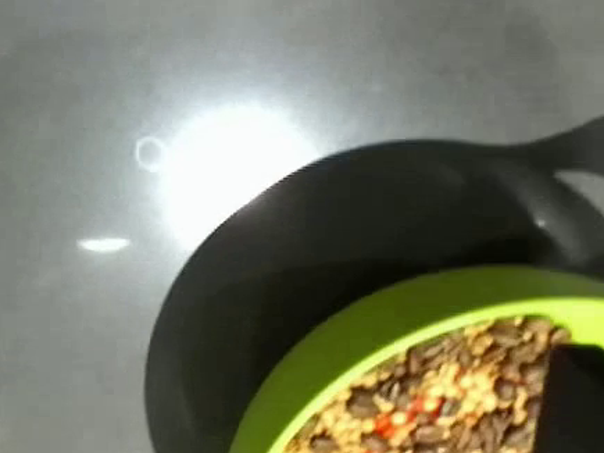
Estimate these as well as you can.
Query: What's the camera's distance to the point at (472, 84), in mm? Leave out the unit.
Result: 382
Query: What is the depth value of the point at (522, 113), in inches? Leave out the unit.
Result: 15.3
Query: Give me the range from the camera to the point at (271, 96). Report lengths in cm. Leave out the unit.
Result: 36.7
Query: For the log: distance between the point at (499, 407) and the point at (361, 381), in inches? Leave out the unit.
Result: 2.2
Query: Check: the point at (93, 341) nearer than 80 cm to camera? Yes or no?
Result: Yes
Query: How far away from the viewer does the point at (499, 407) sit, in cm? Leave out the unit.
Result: 40.5
